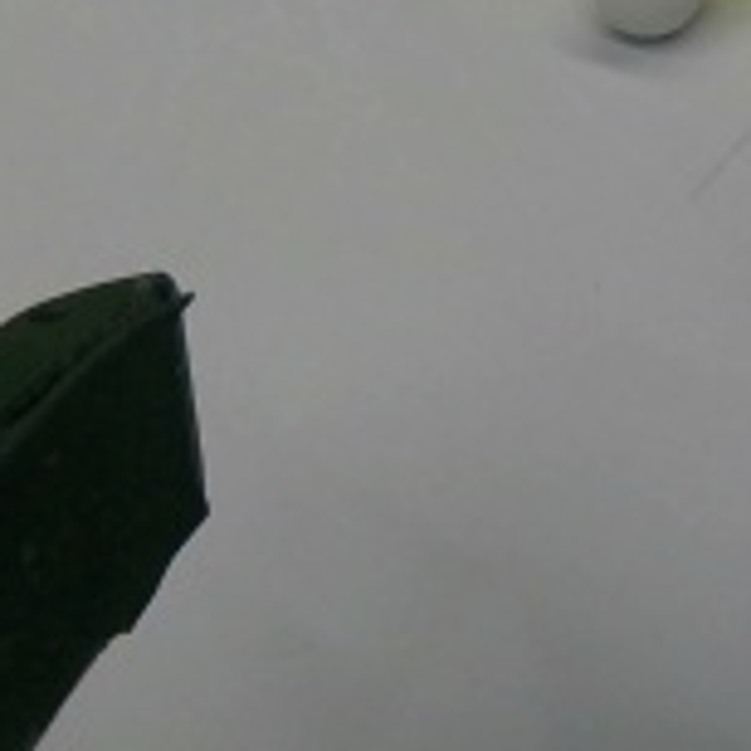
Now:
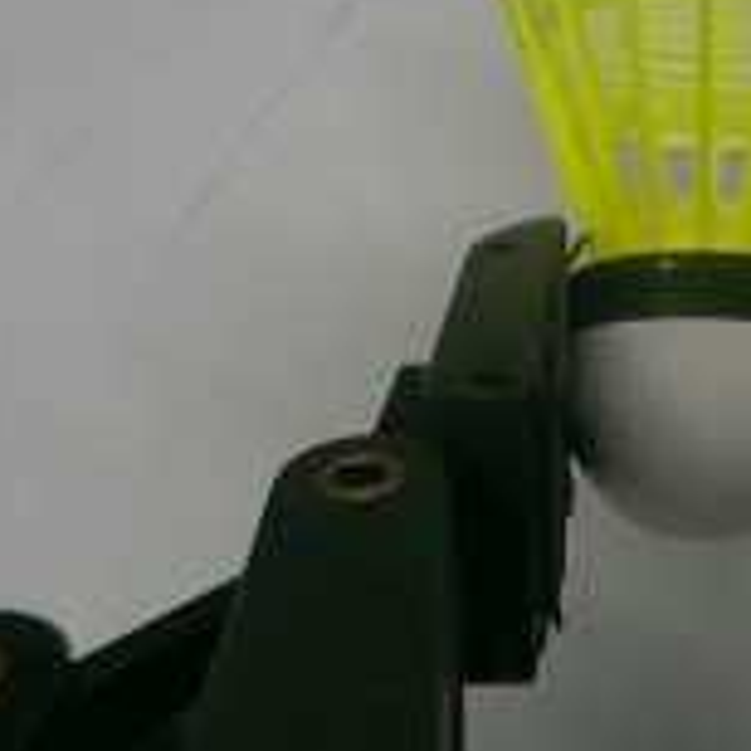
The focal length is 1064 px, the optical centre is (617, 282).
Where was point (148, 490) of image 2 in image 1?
[397, 18]
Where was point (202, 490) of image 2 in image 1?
[427, 20]
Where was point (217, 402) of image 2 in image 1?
out of view
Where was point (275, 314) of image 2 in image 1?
out of view
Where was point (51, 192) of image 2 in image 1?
out of view
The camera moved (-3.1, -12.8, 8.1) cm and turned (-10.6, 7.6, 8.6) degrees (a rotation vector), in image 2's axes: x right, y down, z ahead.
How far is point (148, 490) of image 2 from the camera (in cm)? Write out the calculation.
In image 1: (397, 18)
Lens distortion: small
Without the rotation = (397, 18) rotated by (10.6, -7.6, -8.6) degrees = (167, -167)
Disparity in y = -167 - 490 = -657 px
Pixels from centre = -167 - 282 = -449 px
Depth = (focal length * move down - pixels from centre * move ahead) / disparity = (1064 * (-12.8) - (-449) * 8.1) / (-657) = (-13619.2 - (-3636.9)) / (-657) = -9982.3 / (-657) = 15.2 cm
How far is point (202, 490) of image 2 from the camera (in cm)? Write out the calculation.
In image 1: (427, 20)
Lens distortion: small
Without the rotation = (427, 20) rotated by (10.6, -7.6, -8.6) degrees = (202, -168)
Disparity in y = -168 - 490 = -658 px
Pixels from centre = -168 - 282 = -450 px
Depth = (focal length * move down - pixels from centre * move ahead) / disparity = (1064 * (-12.8) - (-450) * 8.1) / (-658) = (-13619.2 - (-3645)) / (-658) = -9974.2 / (-658) = 15.2 cm
